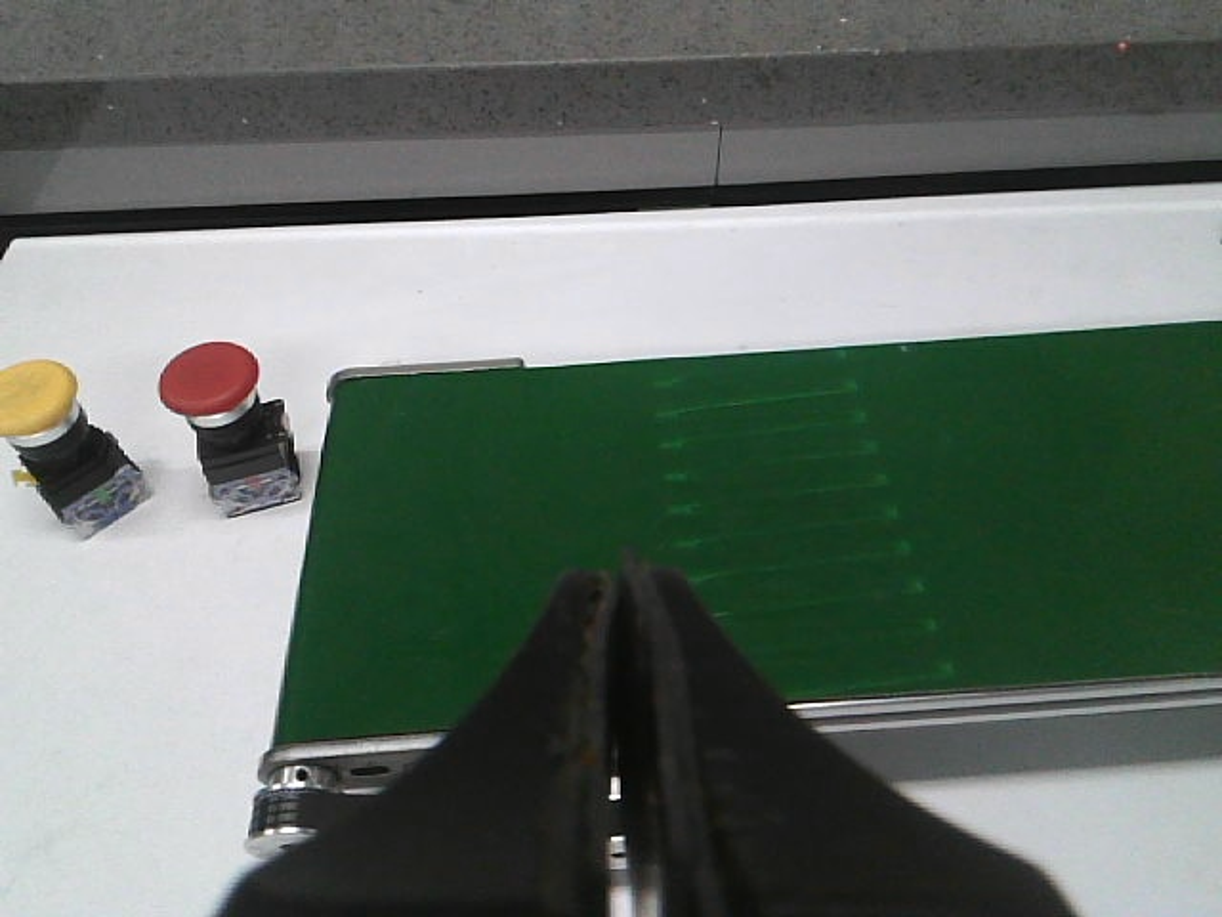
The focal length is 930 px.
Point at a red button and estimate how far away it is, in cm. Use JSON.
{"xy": [210, 377], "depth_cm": 37.4}
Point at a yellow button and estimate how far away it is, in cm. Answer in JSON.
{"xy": [35, 386], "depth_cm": 37.1}
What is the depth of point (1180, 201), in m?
0.546
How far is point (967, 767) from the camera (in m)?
0.330
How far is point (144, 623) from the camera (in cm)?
38.6
